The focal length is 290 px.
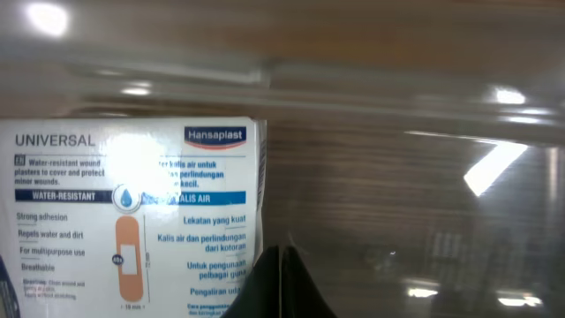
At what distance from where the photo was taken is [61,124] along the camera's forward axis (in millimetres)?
83

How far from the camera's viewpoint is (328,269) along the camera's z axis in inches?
5.06

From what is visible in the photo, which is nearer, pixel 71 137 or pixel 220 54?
pixel 71 137

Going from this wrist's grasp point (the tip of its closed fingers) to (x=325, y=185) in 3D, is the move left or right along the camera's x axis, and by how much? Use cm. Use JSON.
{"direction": "right", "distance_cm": 1.9}

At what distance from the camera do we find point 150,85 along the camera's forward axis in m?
0.119

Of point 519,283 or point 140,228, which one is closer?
point 140,228

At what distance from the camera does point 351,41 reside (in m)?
0.115

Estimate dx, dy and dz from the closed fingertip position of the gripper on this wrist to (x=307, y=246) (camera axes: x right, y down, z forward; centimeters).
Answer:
(1.2, 0.5, 3.2)

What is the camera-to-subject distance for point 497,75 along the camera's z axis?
0.383 ft

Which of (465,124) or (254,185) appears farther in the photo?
(465,124)

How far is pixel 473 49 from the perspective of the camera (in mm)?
115

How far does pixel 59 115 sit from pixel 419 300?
17.9 centimetres

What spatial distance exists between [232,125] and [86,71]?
80 mm

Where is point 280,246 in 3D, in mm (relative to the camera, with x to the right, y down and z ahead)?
(-1, 38, 127)

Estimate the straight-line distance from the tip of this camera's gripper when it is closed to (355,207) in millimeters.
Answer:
46

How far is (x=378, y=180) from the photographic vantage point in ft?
0.403

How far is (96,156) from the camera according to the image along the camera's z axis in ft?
0.272

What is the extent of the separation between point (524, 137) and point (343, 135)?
0.252 ft

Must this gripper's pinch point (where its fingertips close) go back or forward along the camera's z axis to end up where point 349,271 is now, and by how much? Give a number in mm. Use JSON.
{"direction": "forward", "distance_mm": 33}

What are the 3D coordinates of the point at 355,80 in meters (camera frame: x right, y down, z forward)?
(0.030, -0.032, 0.118)

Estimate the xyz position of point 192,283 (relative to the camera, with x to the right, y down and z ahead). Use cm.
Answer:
(-2.7, 3.7, 8.6)

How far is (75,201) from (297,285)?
69 mm

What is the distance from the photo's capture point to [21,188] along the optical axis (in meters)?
0.084

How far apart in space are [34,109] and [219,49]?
0.272 ft
